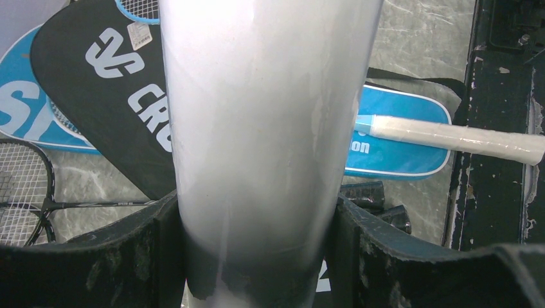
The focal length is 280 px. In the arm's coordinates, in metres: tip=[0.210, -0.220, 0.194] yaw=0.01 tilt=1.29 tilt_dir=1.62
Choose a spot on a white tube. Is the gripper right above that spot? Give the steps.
White tube: at (267, 57)
Going straight down, the gripper lands at: (260, 188)
Gap right in the image ≈ 0.019 m
Gap up in the image ≈ 0.003 m
Image right, in the arm's axes = (cos(yaw), sin(yaw)) = (cos(0.01), sin(0.01)) = (1.000, 0.010)
Image up, in the arm's axes = (-sin(yaw), cos(yaw)) = (-0.010, 1.000)
Move = gap right × image right + gap up × image up = 0.019 × (1.000, 0.010) + 0.003 × (-0.010, 1.000) = (0.019, 0.003) m
Goal = tip + move = (0.210, -0.220) + (0.019, 0.003) = (0.229, -0.217) m
Distance to move = √(0.019² + 0.003²) = 0.019 m
Lined up (within 0.02 m)? 0.019 < 0.02, so yes
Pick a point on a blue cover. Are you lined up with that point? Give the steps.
Blue cover: at (383, 158)
Going straight down, the gripper lands at: (260, 188)
Gap right in the image ≈ 0.109 m
Gap up in the image ≈ 0.077 m
Image right, in the arm's axes = (cos(yaw), sin(yaw)) = (cos(0.01), sin(0.01)) = (1.000, 0.010)
Image up, in the arm's axes = (-sin(yaw), cos(yaw)) = (-0.010, 1.000)
Move = gap right × image right + gap up × image up = 0.109 × (1.000, 0.010) + 0.077 × (-0.010, 1.000) = (0.108, 0.078) m
Goal = tip + move = (0.210, -0.220) + (0.108, 0.078) = (0.318, -0.142) m
Distance to move = √(0.108² + 0.078²) = 0.133 m
Lined up (within 0.02 m)? 0.133 ≥ 0.02, so no
